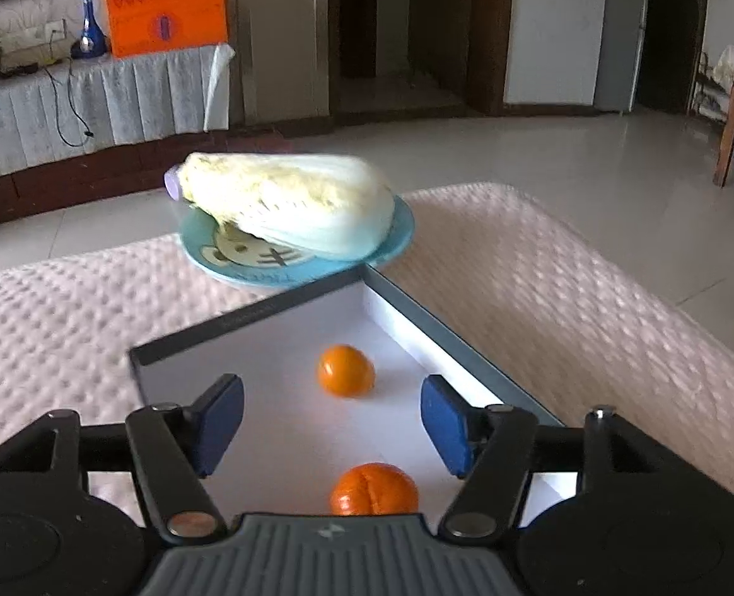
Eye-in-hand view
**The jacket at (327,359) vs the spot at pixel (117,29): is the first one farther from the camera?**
I can't see the jacket here.

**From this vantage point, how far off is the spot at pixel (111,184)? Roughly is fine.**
Close to 146 centimetres.

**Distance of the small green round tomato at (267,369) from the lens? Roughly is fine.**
I can't find the small green round tomato in this picture.

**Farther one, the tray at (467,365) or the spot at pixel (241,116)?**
The spot at pixel (241,116) sits farther back.

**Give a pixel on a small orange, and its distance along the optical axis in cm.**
(345,372), 28 centimetres

